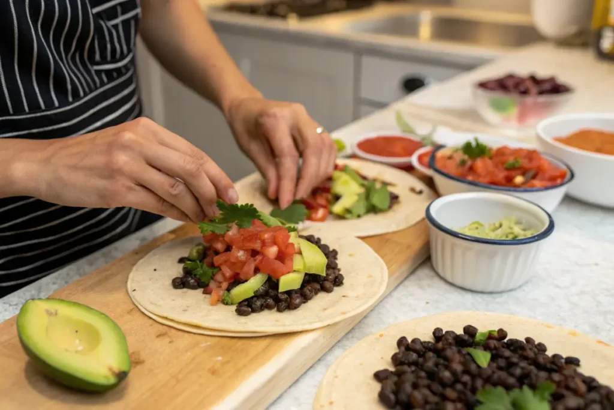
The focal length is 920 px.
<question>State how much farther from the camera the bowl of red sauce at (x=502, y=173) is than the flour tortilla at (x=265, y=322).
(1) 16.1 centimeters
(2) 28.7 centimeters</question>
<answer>(1)</answer>
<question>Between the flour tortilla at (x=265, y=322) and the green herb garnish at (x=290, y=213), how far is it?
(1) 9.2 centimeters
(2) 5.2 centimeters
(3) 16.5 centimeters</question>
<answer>(3)</answer>
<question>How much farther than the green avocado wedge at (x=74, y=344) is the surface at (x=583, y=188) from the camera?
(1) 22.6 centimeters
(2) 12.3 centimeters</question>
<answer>(1)</answer>
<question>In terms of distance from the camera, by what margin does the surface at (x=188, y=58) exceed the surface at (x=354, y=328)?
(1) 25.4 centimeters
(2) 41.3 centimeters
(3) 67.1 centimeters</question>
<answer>(1)</answer>
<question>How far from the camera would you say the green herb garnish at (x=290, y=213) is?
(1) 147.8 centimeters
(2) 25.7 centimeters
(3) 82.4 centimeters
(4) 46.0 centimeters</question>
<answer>(3)</answer>
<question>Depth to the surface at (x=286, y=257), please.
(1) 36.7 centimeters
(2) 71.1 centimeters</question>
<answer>(2)</answer>
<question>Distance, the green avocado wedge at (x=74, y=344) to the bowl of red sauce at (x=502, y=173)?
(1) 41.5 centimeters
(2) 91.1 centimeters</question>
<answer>(1)</answer>
